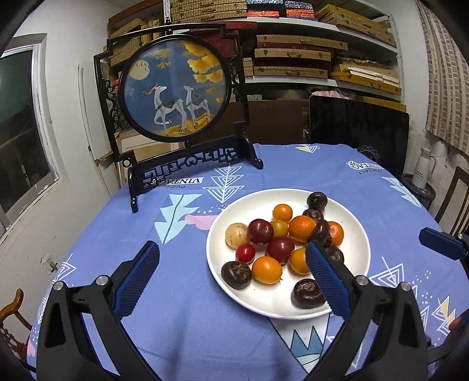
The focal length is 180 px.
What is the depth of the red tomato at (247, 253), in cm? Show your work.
Actual size ~ 2.7 cm
Edges: (236, 250), (255, 255)
Size in pixels = sqrt((255 - 236)**2 + (255 - 250)**2) = 20 px
Distance from the camera = focal length * actual size / size in pixels = 180 * 2.7 / 20 = 24.3 cm
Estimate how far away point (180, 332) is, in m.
0.168
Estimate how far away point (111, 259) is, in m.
0.268
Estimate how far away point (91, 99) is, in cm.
91.8
